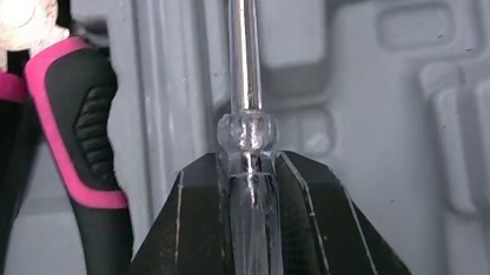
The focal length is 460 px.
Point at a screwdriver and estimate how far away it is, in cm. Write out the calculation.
Position in the image: (245, 126)
Edges: (222, 144), (275, 141)
Apparent span = √((275 - 222)² + (144 - 141)²) = 53 px
Real span ≈ 1.2 cm
Depth = focal length × real span / apparent span = 460 × 1.2 / 53 = 10.4 cm
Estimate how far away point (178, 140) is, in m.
0.115
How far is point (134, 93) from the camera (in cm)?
11.6
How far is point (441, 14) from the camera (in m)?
0.112
